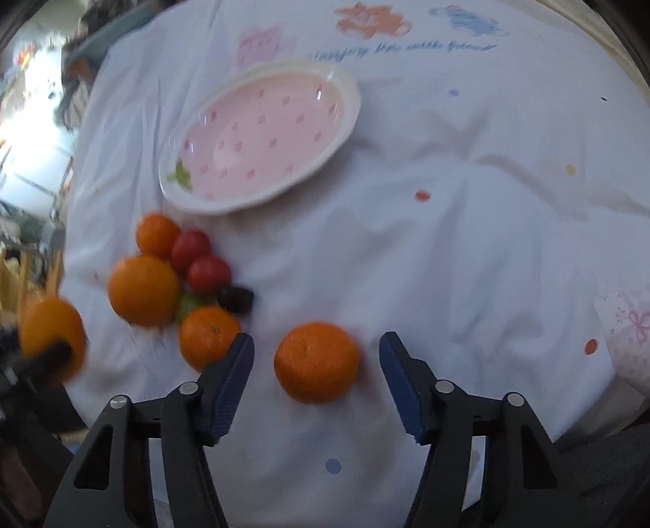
From the lens, the spot at pixel (122,372) is about 155 mm away.
From the lens, the white cloth at (473,266) is about 136 mm away.
From the lens, the small mandarin at (317,362) is about 116 mm away.
From the lens, the spot at pixel (146,148) is about 241 mm away.
From the lens, the empty pink bowl at (348,116) is about 175 mm away.
From the lens, the spot at pixel (259,485) is about 117 mm away.
Seen from the camera, the spot at pixel (395,241) lies at a depth of 149 mm.
